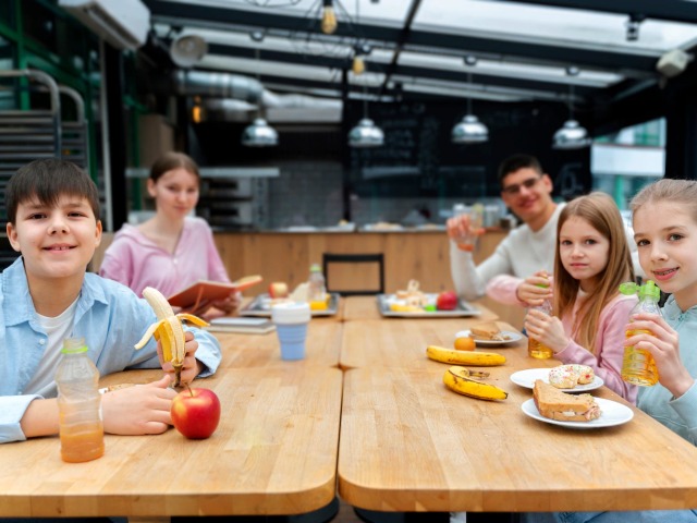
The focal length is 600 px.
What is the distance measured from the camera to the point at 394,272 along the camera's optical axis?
18.8ft

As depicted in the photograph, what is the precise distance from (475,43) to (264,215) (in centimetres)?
477

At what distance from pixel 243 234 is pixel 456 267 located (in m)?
3.27

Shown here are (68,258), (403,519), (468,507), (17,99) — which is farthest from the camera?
(17,99)

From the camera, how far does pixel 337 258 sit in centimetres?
372

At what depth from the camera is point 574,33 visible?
662 cm

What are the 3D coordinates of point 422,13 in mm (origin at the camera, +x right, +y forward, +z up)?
(784, 6391, 2643)

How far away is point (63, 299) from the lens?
1.38m

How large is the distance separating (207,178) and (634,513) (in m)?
8.51

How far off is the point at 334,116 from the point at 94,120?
4.14 m

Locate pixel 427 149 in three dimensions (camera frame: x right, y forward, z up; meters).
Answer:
(1.25, 9.48, 1.77)

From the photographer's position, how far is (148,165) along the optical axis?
7961mm

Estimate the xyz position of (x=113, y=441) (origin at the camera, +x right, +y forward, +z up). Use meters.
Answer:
(-0.43, 1.09, -0.33)

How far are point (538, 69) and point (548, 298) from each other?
24.3 ft

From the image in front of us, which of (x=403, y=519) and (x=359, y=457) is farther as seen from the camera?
(x=403, y=519)

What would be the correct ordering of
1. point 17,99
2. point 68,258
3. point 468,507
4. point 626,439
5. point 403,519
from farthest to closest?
1. point 17,99
2. point 403,519
3. point 68,258
4. point 626,439
5. point 468,507

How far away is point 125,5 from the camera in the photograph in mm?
4973

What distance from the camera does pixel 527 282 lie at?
179cm

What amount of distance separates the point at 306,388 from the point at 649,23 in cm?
627

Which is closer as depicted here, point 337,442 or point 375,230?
point 337,442

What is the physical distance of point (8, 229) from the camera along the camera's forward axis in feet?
4.44

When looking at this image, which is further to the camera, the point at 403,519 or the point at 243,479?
the point at 403,519

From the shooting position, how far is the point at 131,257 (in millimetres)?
2600
